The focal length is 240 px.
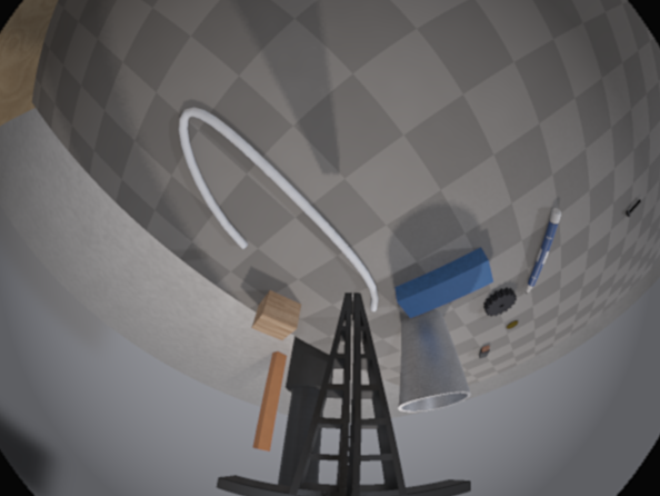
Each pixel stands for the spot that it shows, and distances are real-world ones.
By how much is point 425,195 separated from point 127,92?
24.0 cm

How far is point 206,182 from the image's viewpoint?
0.525 ft

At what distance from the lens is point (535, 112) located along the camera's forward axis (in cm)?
10.3

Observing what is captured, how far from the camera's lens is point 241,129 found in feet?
0.44

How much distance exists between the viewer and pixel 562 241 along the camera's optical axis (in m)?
0.17

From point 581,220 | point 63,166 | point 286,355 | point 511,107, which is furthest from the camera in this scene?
point 286,355

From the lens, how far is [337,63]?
0.11 metres

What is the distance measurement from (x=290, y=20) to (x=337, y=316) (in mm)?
261

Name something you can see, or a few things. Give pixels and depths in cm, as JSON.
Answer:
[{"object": "gear", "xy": [499, 301], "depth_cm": 21.4}, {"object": "pen", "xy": [545, 248], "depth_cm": 16.6}, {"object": "USB stick", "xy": [483, 351], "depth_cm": 30.1}, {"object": "cup", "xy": [429, 365], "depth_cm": 18.6}, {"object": "block", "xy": [445, 284], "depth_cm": 18.8}]

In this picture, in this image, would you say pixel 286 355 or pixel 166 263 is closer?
pixel 166 263

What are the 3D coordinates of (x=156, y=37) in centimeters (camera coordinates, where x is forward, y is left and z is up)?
(8.5, 11.6, 14.1)

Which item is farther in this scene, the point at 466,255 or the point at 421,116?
the point at 466,255

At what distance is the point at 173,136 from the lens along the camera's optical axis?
0.443ft

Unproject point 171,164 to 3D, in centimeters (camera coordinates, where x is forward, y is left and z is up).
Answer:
(15.0, 12.2, 6.4)

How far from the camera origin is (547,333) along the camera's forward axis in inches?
11.44

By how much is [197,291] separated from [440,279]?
1.69 meters

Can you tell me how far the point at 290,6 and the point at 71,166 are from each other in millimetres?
1907

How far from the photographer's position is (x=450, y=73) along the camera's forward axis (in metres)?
0.10
